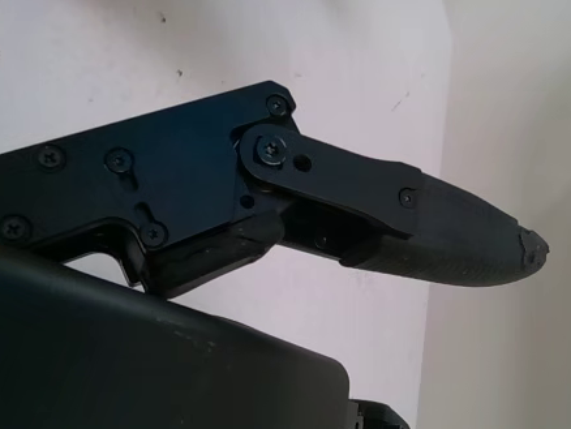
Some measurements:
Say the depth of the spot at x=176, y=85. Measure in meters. I'd say 0.259 meters.
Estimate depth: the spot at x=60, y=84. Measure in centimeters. It's about 19.9 centimeters away.
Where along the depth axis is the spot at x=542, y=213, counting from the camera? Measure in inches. Its depth is about 32.6 inches.
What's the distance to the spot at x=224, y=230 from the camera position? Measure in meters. About 0.085 meters.
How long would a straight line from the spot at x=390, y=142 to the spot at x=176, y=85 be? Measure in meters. That's roughly 0.360 meters.
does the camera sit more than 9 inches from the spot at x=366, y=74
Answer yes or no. Yes.
